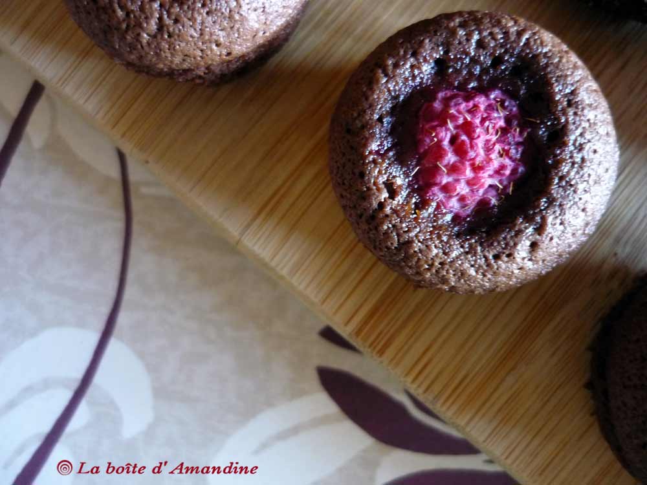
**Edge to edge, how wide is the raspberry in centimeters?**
1.8 cm

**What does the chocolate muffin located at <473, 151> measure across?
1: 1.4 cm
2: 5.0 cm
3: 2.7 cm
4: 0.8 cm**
2

